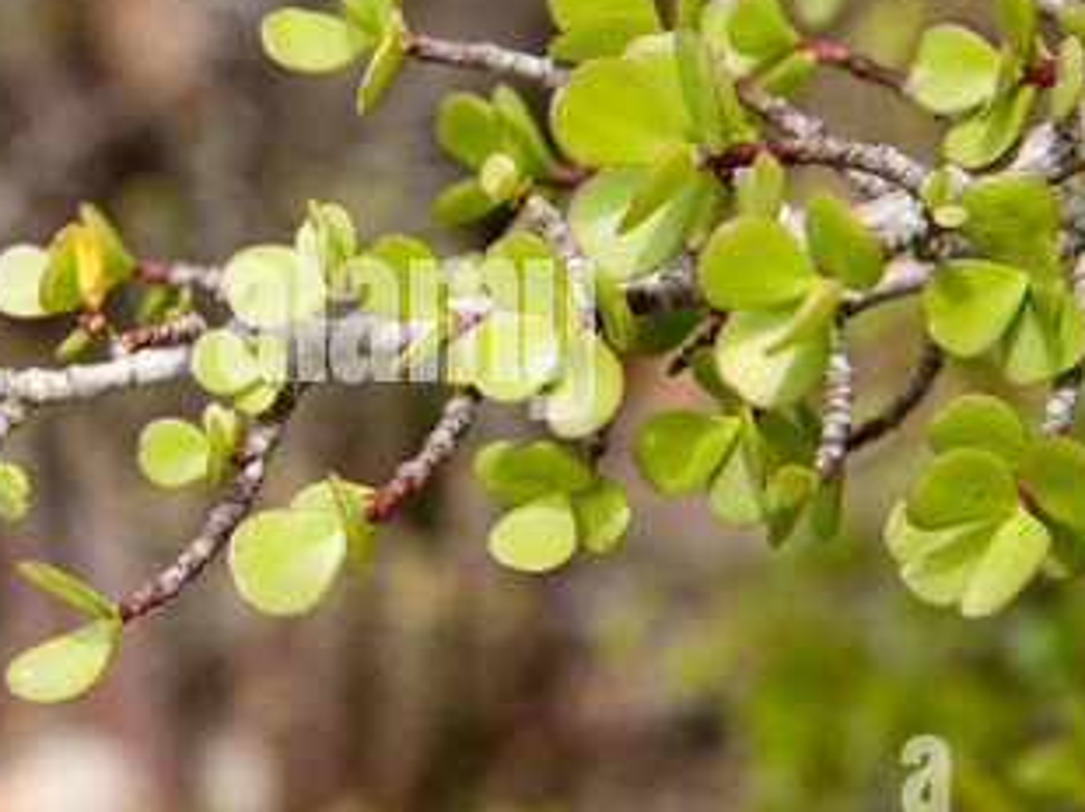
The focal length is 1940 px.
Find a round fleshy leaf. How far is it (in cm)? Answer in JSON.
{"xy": [649, 232], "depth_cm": 26.8}
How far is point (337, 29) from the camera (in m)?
0.30
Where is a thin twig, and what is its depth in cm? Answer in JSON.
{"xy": [218, 516], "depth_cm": 27.8}
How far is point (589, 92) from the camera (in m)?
0.26
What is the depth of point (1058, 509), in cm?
25.9
